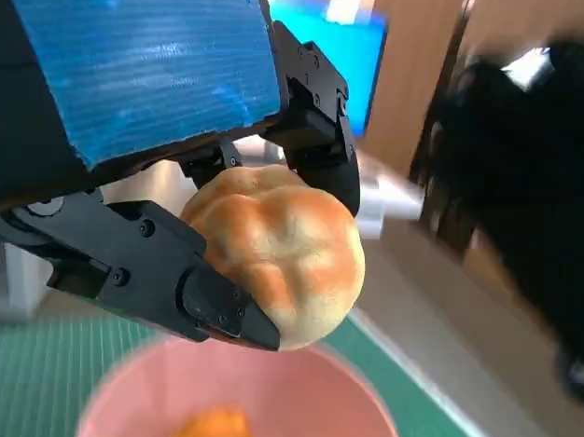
Input: Of the point at (494, 25) and the point at (16, 312), which is a longer way from the camera?
Output: The point at (494, 25)
Input: Of the point at (353, 37) and the point at (231, 360), which is a longer way from the camera?
Output: The point at (353, 37)
Input: Of the point at (14, 317) and the point at (229, 351), which is a longer way from the camera?
Output: The point at (14, 317)
Input: Estimate the distance between the camera and the point at (438, 43).
Output: 252.3 cm
Input: Checking: how far is the point at (14, 317) from the point at (353, 37)?
Output: 85.6 cm
Input: How far apart are the point at (494, 25) and the point at (229, 351) in real space, point to point?
Output: 282.9 cm
